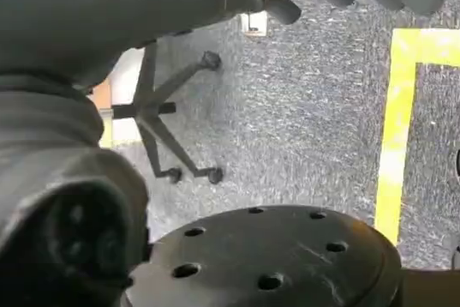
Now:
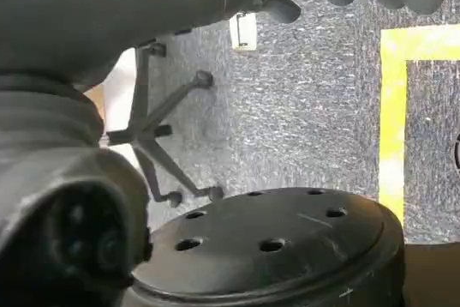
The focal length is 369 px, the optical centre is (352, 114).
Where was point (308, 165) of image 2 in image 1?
[309, 156]
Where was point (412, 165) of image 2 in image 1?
[413, 166]
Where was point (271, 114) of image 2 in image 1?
[276, 102]
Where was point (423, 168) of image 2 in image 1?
[424, 171]
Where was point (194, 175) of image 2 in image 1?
[194, 154]
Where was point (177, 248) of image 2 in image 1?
[174, 274]
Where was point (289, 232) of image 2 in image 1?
[288, 267]
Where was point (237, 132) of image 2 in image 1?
[241, 116]
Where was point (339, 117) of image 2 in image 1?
[344, 112]
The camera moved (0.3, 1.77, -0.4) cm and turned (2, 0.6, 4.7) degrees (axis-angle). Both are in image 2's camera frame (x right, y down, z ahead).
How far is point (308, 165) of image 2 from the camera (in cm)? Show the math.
In image 1: (309, 156)
Lens distortion: small
Corrected for the turn = (309, 156) rotated by (-2, -0.6, -4.7) degrees = (309, 173)
Parallax in y = 173 - 165 = 8 px, too small to triangulate
Estimated depth ≈ 86.9 cm
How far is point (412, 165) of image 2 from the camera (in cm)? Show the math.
In image 1: (413, 166)
Lens distortion: small
Corrected for the turn = (413, 166) rotated by (-2, -0.6, -4.7) degrees = (414, 174)
Parallax in y = 174 - 165 = 9 px, too small to triangulate
Estimated depth ≈ 68.2 cm
